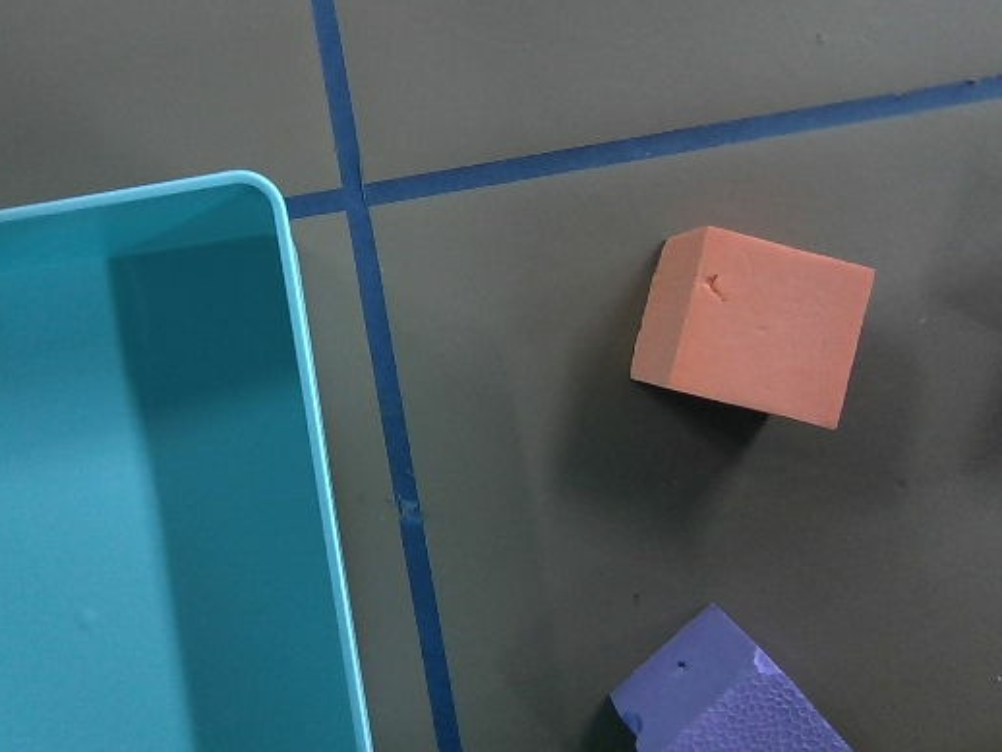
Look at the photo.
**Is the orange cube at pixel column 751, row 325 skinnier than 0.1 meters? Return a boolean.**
true

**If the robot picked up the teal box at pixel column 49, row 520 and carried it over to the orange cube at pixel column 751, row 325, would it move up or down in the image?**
up

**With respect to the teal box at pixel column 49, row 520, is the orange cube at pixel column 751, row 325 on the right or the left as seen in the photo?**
right

